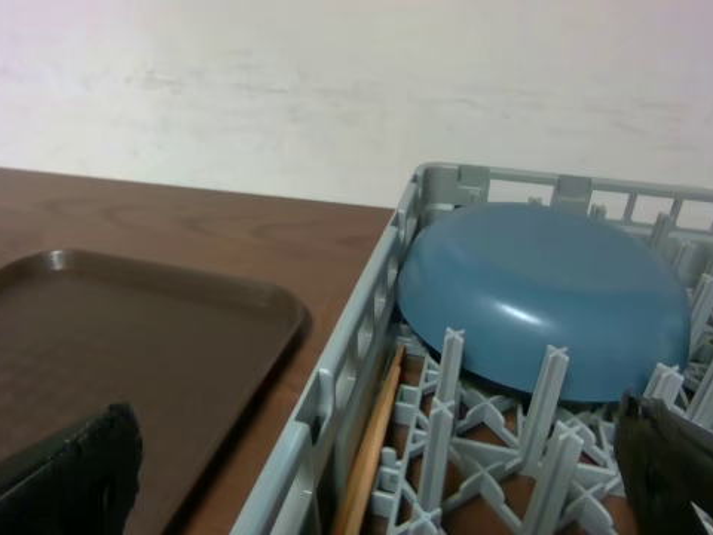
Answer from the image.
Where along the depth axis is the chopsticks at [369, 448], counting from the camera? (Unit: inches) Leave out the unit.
11
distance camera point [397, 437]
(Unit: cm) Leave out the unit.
31
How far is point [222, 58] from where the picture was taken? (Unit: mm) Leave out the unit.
577
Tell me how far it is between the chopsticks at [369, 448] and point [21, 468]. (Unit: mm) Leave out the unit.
229
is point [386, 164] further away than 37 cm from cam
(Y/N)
Y
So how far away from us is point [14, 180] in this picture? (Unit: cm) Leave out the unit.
69
